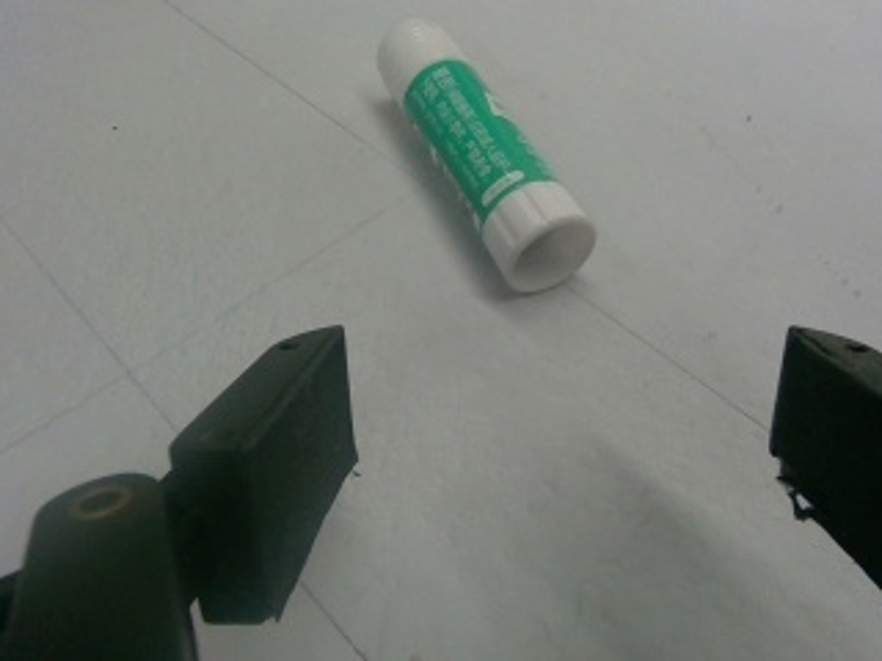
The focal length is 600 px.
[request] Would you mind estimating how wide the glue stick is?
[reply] 0.02 meters
